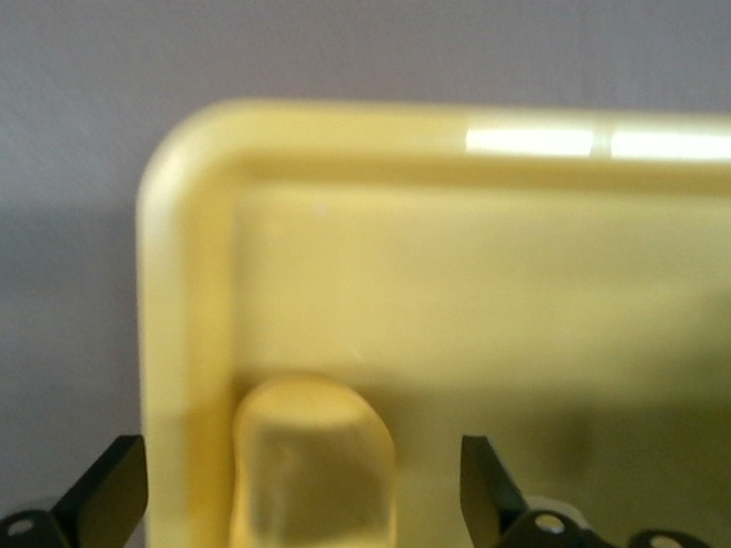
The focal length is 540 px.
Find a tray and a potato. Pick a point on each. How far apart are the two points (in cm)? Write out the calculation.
Tray: at (182, 277), depth ≈ 18.8 cm
Potato: at (311, 483), depth ≈ 18.6 cm
Offset across the image ≈ 8.5 cm
Depth offset = 18.8 - 18.6 = 0.2 cm
Total distance = √(offset across the image² + depth offset²) = √(8.5² + 0.2²) = 8.5 cm
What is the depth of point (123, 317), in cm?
20.9
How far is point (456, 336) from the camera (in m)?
0.207
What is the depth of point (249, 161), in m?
0.189
